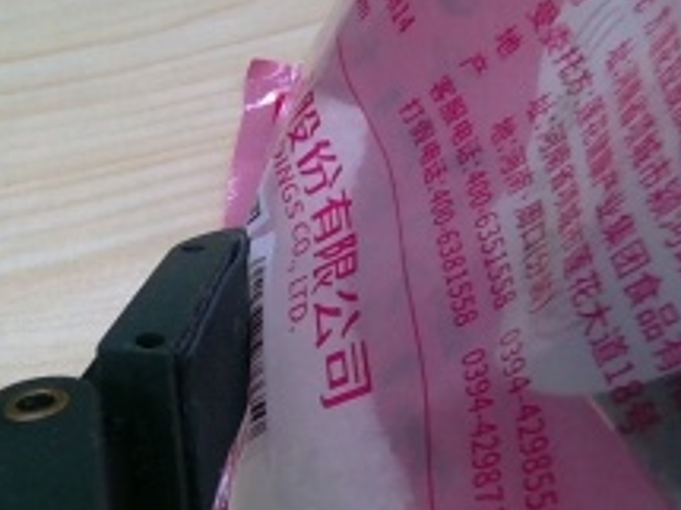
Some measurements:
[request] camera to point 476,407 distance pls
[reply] 7cm
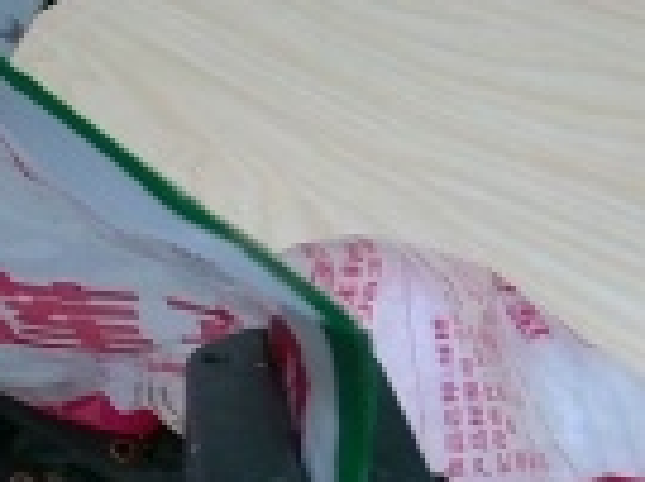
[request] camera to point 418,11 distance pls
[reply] 45cm
